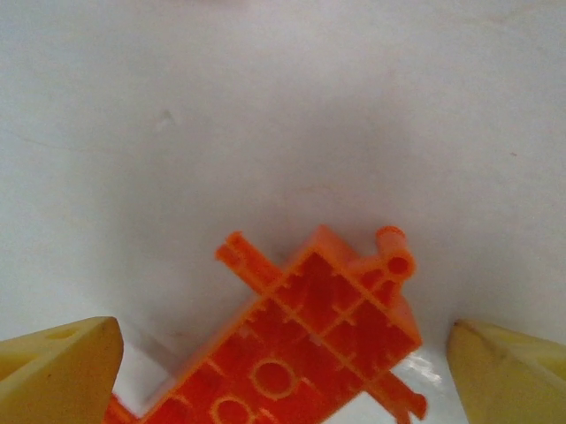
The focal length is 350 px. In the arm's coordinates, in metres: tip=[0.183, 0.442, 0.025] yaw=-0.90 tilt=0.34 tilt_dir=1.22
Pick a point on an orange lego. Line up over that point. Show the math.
Orange lego: pixel (327, 329)
Spot straight below the gripper: (286, 336)
Gap right in the image ≈ 0.012 m
Gap up in the image ≈ 0.011 m
Image right, in the arm's axes = (cos(yaw), sin(yaw)) = (cos(-0.90), sin(-0.90)) = (0.622, -0.783)
Image up, in the arm's axes = (-sin(yaw), cos(yaw)) = (0.783, 0.622)
Move = gap right · image right + gap up · image up = 0.012 · (0.622, -0.783) + 0.011 · (0.783, 0.622) = (0.016, -0.003) m
Goal = tip + move = (0.183, 0.442) + (0.016, -0.003) = (0.199, 0.439) m
Length of the move = √(0.016² + (-0.003)²) = 0.016 m
Lined up before moving (within 0.02 m)? 0.016 < 0.02, so yes
